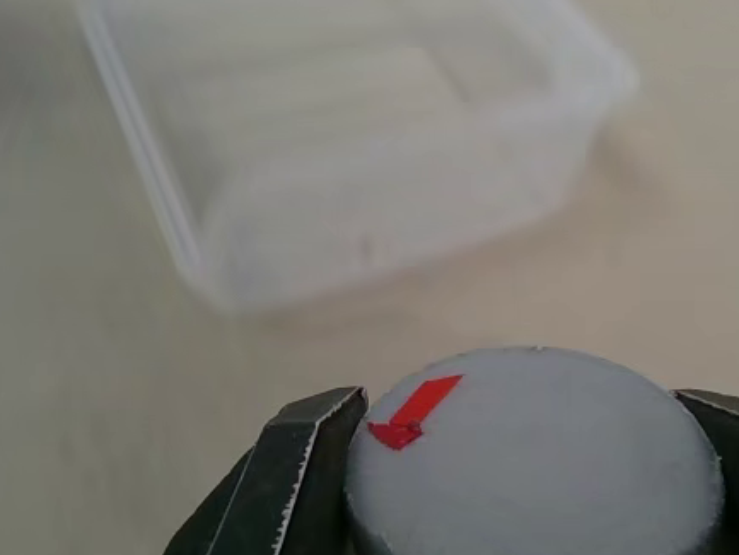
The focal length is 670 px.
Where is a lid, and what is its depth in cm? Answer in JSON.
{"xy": [531, 489], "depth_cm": 7.8}
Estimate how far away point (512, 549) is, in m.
0.071
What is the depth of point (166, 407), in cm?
14.1
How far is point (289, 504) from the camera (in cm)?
6.6
